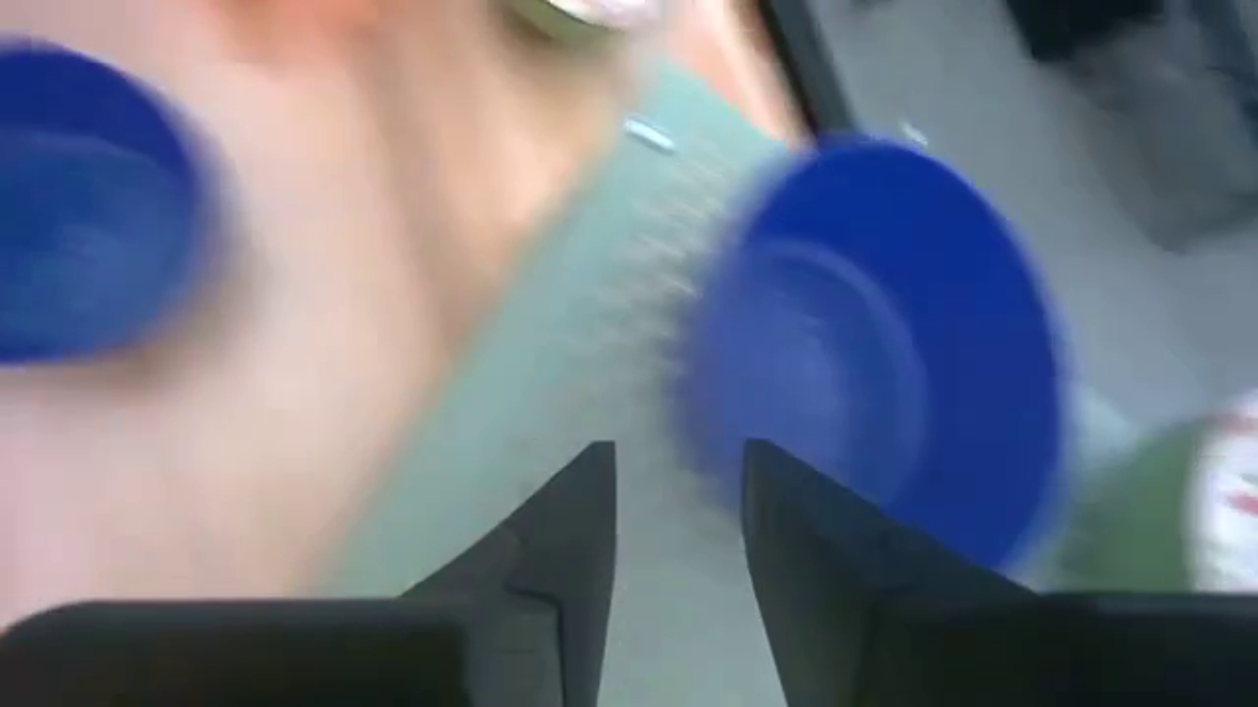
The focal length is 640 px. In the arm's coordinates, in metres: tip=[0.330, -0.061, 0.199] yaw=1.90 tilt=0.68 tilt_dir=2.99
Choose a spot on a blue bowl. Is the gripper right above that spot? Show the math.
Blue bowl: at (871, 360)
Going straight down, the gripper lands at: (487, 492)
Error right in the picture ≈ 0.102 m
Error up in the picture ≈ 0.041 m
Picture right, in the arm's axes = (cos(yaw), sin(yaw)) = (cos(1.90), sin(1.90)) = (-0.323, 0.946)
Picture up, in the arm's axes = (-sin(yaw), cos(yaw)) = (-0.946, -0.323)
Move = error right × picture right + error up × picture up = 0.102 × (-0.323, 0.946) + 0.041 × (-0.946, -0.323) = (-0.072, 0.083) m
Goal = tip + move = (0.330, -0.061) + (-0.072, 0.083) = (0.258, 0.022) m
Length of the move = √((-0.072)² + 0.083²) = 0.110 m
Lined up (within 0.02 m)? 0.110 ≥ 0.02, so no
